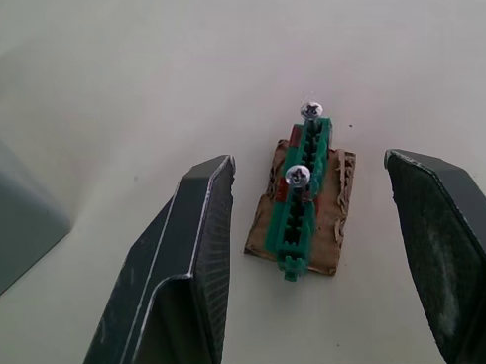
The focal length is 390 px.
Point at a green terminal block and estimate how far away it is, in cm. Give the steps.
Position in the image: (292, 228)
Edges: (278, 187), (318, 195)
Apparent span = √((318 − 278)² + (195 − 187)²) = 41 px
True span ≈ 1.2 cm
Distance from the camera = focal length × true span / apparent span = 390 × 1.2 / 41 = 11.4 cm
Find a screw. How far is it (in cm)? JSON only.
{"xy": [299, 175], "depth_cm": 10.9}
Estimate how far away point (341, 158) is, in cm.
12.6
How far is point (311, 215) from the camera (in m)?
0.109
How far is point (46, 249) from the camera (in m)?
0.124
